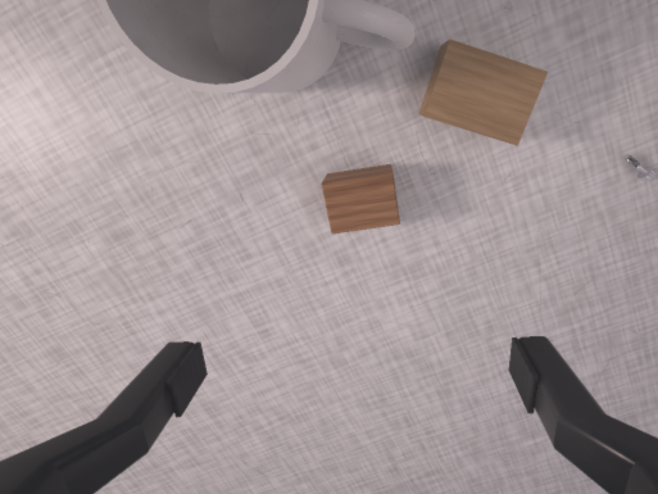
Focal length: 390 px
please estimate depth for the block at (361, 199)
[inches] Round it. Reply in plain English. Maybe 9 inches.
Given 3 inches, is pixel (597, 25) nearer the camera than that? no
Please report the distance between the lens and the bolt at (643, 171). [inches] Round it. Reply in plain English. Close to 8 inches.
Pixel (458, 103) is how far from the camera in inches? Round it. Reply in plain English. The camera is 8 inches from pixel (458, 103).
What is the Euclidean distance between the bolt at (643, 171) and the block at (361, 199) in inches? Round it. Reply in plain English. Best guess: 7 inches.
